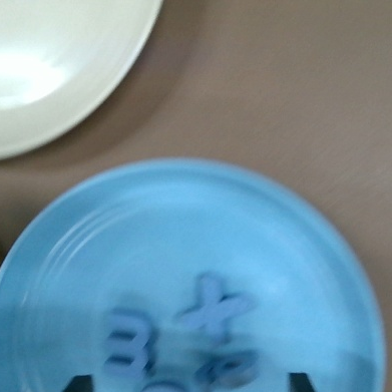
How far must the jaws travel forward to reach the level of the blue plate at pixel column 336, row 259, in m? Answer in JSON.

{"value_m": 0.029}

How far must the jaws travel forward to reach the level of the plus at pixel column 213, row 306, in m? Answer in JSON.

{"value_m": 0.040}

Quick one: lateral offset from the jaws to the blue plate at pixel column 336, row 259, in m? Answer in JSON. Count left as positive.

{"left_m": -0.068}

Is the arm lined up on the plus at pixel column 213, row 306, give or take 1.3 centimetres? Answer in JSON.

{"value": false}

